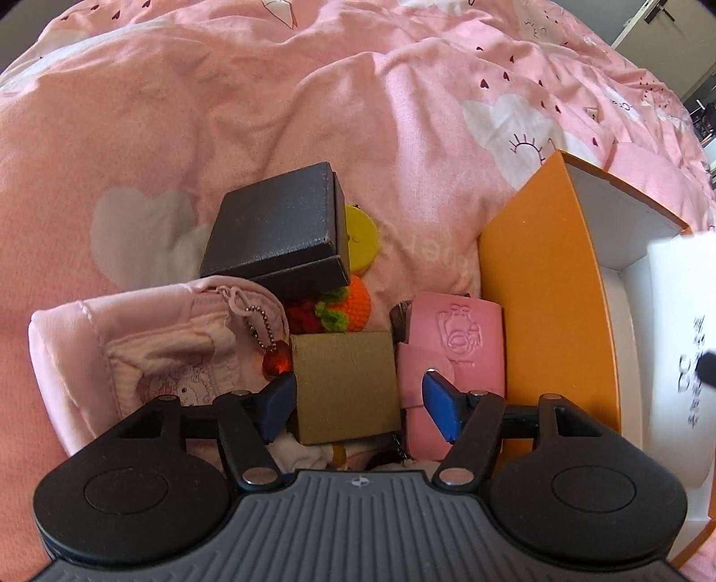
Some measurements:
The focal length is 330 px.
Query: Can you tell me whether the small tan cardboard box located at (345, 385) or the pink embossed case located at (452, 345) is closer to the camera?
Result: The small tan cardboard box
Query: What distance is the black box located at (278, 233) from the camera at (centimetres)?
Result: 15.7 cm
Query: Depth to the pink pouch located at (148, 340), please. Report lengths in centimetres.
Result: 9.6 cm
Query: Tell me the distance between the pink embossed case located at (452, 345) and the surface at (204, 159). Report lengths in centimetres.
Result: 19.2 cm
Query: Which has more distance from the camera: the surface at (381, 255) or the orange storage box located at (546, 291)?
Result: The surface at (381, 255)
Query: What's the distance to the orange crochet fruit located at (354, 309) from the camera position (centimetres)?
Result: 18.2 cm
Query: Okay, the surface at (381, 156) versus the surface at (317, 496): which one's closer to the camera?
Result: The surface at (317, 496)
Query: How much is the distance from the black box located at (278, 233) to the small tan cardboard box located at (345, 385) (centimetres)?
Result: 8.3 cm
